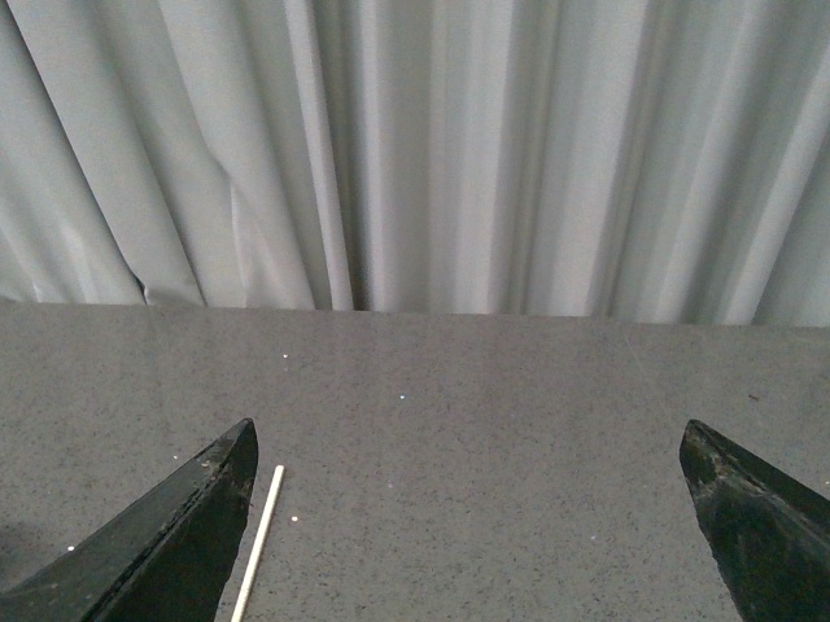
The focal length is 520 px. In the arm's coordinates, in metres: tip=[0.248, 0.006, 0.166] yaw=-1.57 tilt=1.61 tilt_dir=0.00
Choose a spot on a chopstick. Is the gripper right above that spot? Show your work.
Chopstick: pixel (257, 546)
Going straight down, the gripper lands: below the picture
Offset right in the picture: about -0.135 m
Offset up in the picture: about 0.186 m
Picture right, in the arm's axes = (cos(yaw), sin(yaw)) = (cos(-1.57), sin(-1.57)) = (0.001, -1.000)
Picture up, in the arm's axes = (-sin(yaw), cos(yaw)) = (1.000, 0.001)
Move = offset right * picture right + offset up * picture up = -0.135 * (0.001, -1.000) + 0.186 * (1.000, 0.001) = (0.186, 0.135) m
New position = tip + move = (0.248, 0.006) + (0.186, 0.135) = (0.434, 0.141) m
Length of the move = sqrt(0.186^2 + 0.135^2) = 0.230 m
Lined up (within 0.02 m)? 0.230 >= 0.02, so no
